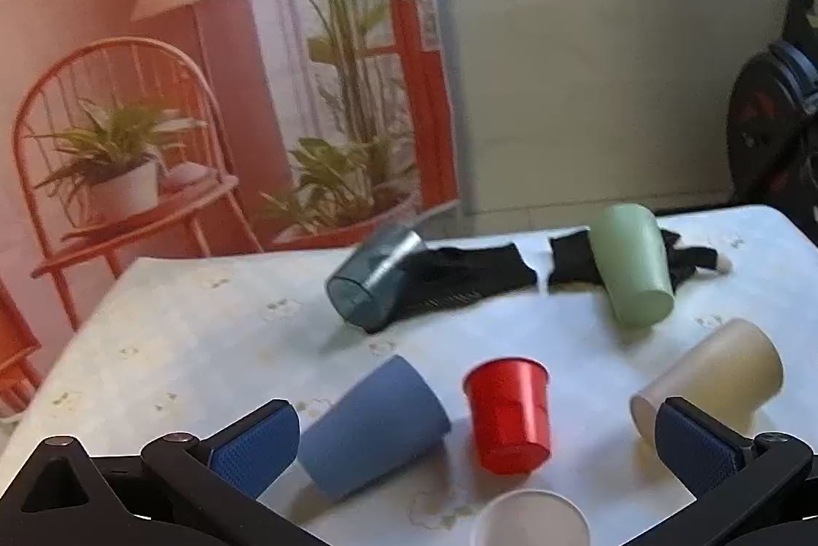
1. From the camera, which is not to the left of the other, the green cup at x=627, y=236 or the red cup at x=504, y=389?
The green cup
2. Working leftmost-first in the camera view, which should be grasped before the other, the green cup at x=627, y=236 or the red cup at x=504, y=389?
The red cup
